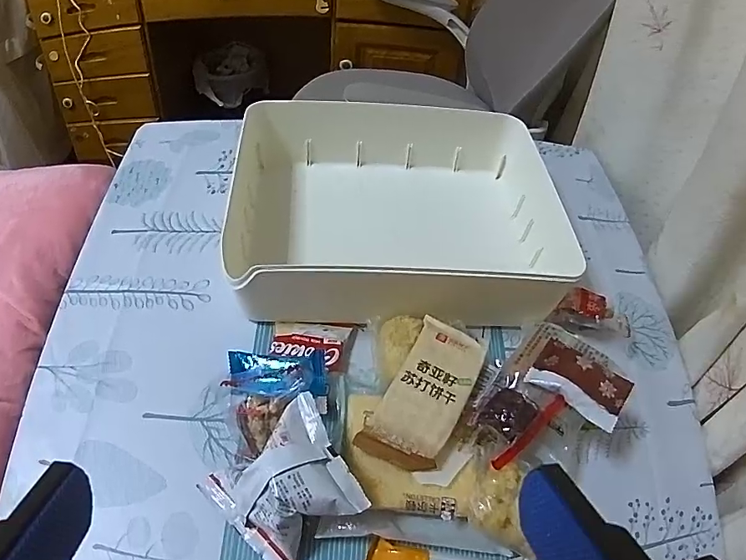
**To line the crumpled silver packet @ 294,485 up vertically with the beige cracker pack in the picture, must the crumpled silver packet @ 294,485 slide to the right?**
Yes.

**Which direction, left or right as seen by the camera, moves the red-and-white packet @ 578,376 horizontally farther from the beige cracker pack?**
Right.

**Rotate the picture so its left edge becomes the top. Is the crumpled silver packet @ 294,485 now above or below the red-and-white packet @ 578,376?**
Above.

